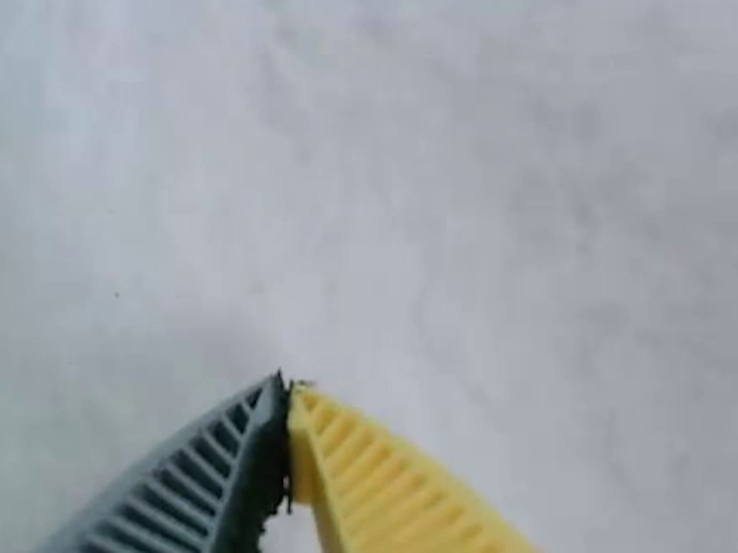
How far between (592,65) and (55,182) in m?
0.12

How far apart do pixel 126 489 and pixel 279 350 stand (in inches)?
2.30

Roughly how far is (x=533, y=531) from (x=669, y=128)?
88mm

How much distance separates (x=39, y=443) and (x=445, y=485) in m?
0.09

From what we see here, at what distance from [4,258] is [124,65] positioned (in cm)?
5.0

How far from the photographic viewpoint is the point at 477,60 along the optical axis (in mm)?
169

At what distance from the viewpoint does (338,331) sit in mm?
154

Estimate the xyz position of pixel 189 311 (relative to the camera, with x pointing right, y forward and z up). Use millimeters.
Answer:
(-37, 155, -7)

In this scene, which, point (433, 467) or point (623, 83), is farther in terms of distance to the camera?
point (623, 83)

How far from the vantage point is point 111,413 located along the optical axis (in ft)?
0.49

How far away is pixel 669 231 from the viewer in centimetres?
15.9

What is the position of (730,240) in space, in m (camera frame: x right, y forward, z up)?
(0.073, 0.159, 0.007)

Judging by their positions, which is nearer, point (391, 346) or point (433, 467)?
point (433, 467)

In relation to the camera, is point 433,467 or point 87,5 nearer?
point 433,467

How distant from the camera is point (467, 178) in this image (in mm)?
162

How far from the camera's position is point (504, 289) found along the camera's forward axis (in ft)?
0.51

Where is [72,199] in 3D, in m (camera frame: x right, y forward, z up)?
(-0.063, 0.161, 0.016)

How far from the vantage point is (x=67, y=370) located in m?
0.15

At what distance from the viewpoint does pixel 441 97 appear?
16.7 centimetres

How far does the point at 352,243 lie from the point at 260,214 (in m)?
0.02

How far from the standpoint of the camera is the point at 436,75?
16.8 cm
